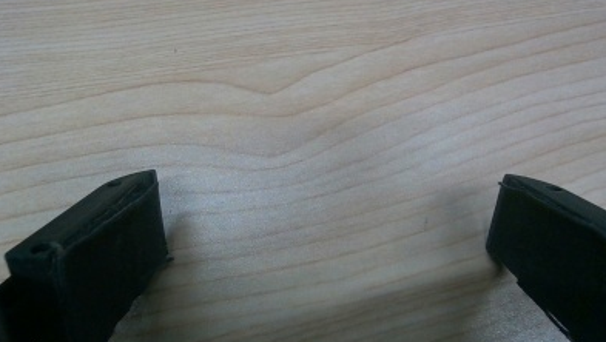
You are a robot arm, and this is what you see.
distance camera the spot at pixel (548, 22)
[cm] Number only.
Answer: 13.4
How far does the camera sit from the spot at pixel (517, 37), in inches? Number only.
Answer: 5.1
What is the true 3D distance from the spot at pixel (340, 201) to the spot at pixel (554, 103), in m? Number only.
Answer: 0.084
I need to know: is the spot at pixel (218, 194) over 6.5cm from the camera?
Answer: yep
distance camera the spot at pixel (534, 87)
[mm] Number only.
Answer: 121
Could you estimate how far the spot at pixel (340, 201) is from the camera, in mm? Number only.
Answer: 106
